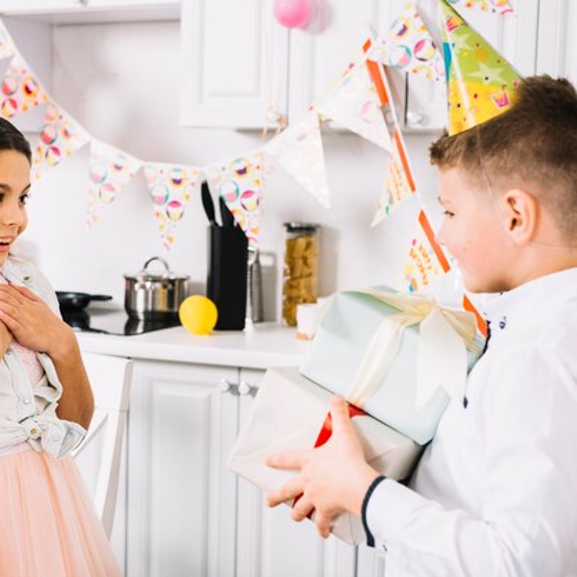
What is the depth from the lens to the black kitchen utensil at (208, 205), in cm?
273.0
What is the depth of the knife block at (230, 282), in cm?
271.9
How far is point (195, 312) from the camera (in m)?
2.62
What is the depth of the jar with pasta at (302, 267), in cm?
278.5
